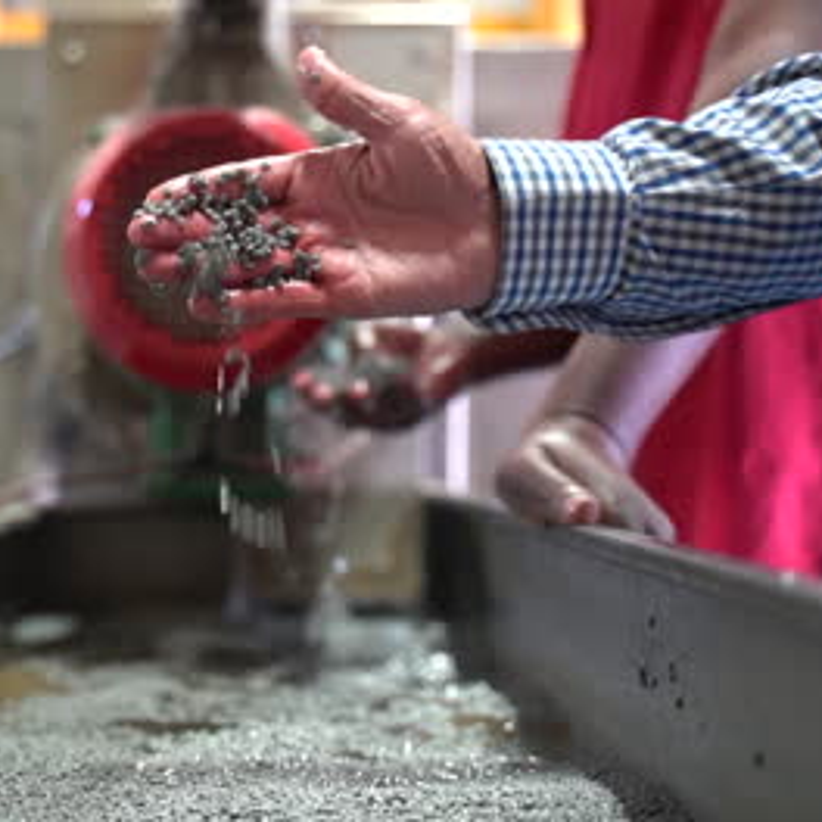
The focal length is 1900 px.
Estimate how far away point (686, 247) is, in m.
0.938
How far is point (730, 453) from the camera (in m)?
1.384
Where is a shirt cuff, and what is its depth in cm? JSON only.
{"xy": [555, 228], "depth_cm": 92.9}
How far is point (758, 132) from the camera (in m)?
0.933
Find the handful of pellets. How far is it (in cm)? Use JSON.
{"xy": [231, 235], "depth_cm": 97.0}
